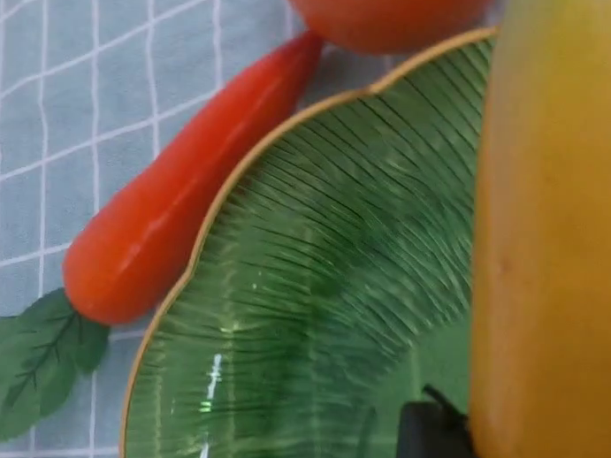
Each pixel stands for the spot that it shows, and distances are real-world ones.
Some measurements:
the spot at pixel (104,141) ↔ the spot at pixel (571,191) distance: 352 mm.
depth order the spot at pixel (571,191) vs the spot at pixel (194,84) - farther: The spot at pixel (194,84).
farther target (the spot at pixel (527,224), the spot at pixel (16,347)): The spot at pixel (16,347).
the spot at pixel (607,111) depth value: 89 mm.
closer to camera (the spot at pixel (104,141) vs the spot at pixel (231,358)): The spot at pixel (231,358).
